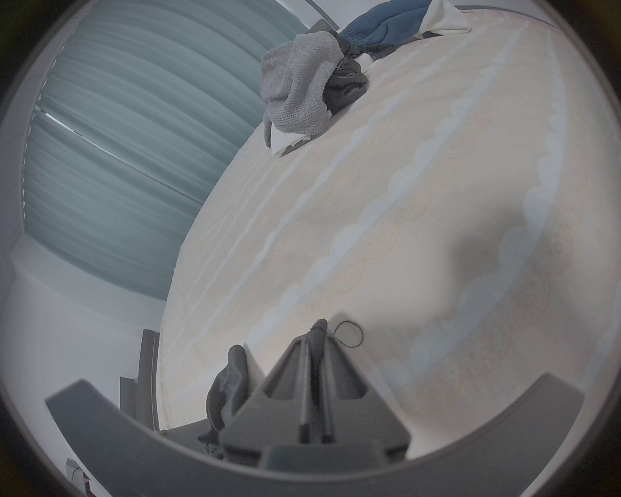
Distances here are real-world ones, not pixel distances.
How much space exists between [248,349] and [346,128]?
260 mm

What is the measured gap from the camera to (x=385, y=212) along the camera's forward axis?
10.0 centimetres

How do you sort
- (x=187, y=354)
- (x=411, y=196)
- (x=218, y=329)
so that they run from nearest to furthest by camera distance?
(x=411, y=196)
(x=218, y=329)
(x=187, y=354)

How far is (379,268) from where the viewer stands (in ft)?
0.297

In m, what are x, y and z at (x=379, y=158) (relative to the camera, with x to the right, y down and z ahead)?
(0.057, -0.073, 0.119)

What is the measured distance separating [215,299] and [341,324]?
21.7 cm

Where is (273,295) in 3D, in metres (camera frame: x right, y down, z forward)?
(-0.032, 0.041, 0.142)

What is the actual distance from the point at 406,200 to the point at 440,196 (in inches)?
0.82

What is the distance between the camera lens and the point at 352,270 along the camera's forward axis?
0.332 ft

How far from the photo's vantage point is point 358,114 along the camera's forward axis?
0.547 feet

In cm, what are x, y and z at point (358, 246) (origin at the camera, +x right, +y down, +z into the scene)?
(3.1, -0.2, 10.5)

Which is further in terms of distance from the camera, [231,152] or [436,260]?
[231,152]

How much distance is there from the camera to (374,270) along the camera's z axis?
9.2 centimetres

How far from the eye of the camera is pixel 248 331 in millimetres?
148

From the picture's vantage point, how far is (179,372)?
0.883ft

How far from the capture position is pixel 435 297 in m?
0.066

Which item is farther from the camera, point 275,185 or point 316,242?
point 275,185

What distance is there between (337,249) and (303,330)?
60 mm

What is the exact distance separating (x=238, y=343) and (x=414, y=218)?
7.41 inches

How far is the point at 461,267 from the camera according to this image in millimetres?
62

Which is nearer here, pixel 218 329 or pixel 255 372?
pixel 255 372

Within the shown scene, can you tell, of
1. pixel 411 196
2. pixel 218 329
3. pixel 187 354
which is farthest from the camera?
pixel 187 354

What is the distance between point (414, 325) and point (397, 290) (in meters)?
0.020
